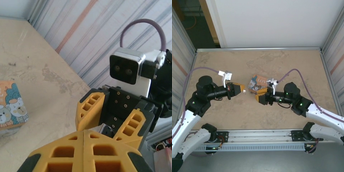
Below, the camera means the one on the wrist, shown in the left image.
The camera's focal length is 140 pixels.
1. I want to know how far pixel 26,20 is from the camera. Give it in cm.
About 79.8 cm.
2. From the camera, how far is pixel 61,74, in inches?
About 27.2 in.
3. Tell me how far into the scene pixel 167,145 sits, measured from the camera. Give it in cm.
About 86.9 cm.
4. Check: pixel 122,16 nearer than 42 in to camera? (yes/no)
Yes.
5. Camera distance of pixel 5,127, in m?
About 0.299 m.
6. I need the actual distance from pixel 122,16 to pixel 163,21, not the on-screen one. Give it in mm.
About 187 mm.
